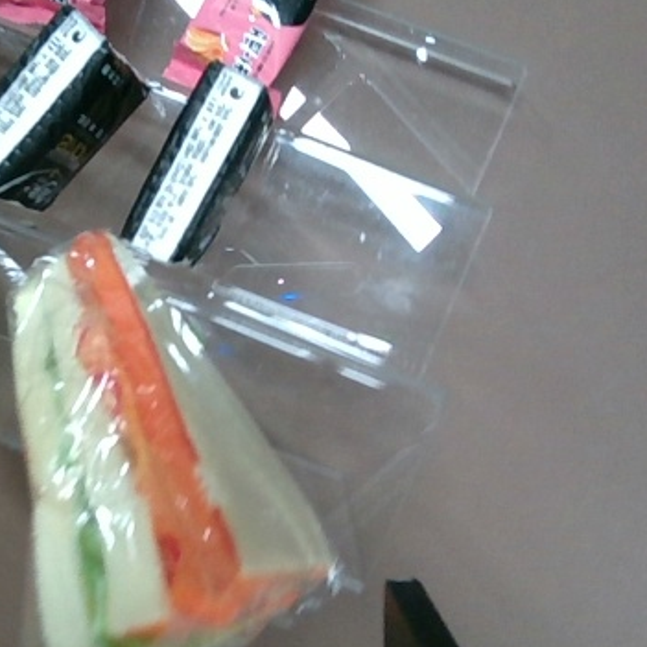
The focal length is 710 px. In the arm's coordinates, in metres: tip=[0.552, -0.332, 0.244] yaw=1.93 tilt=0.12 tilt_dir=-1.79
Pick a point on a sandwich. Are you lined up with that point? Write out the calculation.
Sandwich: pixel (155, 483)
Where the gripper would land: (186, 579)
Gap right in the picture ≈ -0.010 m
Gap up in the picture ≈ 0.018 m
Picture right, in the arm's axes = (cos(yaw), sin(yaw)) = (cos(1.93), sin(1.93)) = (-0.352, 0.936)
Picture up, in the arm's axes = (-sin(yaw), cos(yaw)) = (-0.936, -0.352)
Move = gap right * picture right + gap up * picture up = -0.010 * (-0.352, 0.936) + 0.018 * (-0.936, -0.352) = (-0.013, -0.016) m
Goal = tip + move = (0.552, -0.332) + (-0.013, -0.016) = (0.539, -0.348) m
Length of the move = sqrt((-0.013)^2 + (-0.016)^2) = 0.021 m
Lined up (within 0.02 m)? 0.021 >= 0.02, so no
